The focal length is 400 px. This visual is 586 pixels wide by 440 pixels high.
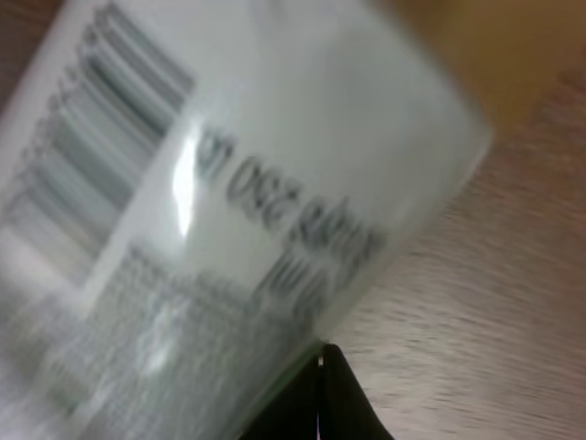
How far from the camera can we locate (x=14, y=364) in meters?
0.098

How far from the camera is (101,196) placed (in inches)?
3.36

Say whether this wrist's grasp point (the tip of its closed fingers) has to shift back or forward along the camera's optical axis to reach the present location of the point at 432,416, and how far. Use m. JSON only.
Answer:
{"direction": "forward", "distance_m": 0.018}

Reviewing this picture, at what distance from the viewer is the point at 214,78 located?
0.078 meters

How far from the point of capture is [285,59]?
0.077 meters

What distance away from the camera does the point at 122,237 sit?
0.088 metres

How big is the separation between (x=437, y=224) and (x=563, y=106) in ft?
0.122

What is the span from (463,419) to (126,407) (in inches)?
3.69

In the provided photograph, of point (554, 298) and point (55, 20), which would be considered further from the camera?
point (554, 298)

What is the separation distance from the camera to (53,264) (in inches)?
3.53

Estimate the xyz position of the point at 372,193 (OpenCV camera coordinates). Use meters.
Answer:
(0.018, -0.006, 0.087)

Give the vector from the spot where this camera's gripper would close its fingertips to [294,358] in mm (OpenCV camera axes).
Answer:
(-5, 1, 7)

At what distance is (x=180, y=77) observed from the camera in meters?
0.078

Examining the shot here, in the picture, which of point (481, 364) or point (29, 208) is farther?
point (481, 364)

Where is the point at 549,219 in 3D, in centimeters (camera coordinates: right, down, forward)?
(6.3, 0.0, 9.2)

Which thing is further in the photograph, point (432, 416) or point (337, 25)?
point (432, 416)

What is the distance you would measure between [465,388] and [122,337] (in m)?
0.092

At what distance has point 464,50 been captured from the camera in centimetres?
7.8

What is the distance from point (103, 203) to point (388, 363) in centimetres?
8.0

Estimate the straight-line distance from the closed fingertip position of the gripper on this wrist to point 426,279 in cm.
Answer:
3.4

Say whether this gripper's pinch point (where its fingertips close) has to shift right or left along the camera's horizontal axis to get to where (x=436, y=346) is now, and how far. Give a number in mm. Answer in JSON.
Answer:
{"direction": "right", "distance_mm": 33}

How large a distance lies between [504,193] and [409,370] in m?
0.053

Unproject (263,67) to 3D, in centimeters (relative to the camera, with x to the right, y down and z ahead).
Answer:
(-0.6, -3.0, 7.7)

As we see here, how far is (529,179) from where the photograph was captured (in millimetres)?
88
